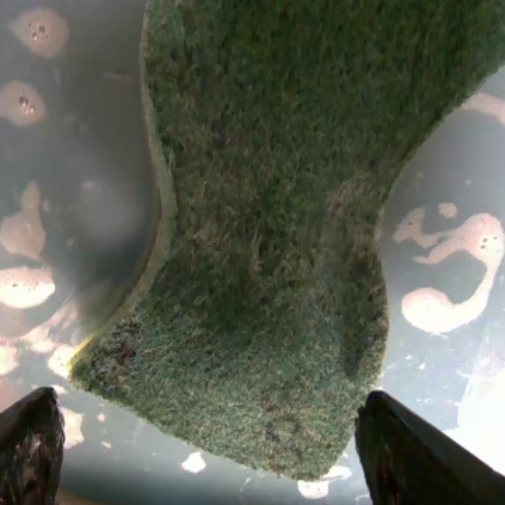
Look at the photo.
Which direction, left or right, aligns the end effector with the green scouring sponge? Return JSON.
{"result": "right"}

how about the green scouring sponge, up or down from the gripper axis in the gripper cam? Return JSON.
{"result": "up"}

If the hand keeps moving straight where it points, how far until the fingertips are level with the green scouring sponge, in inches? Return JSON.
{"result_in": 1.0}

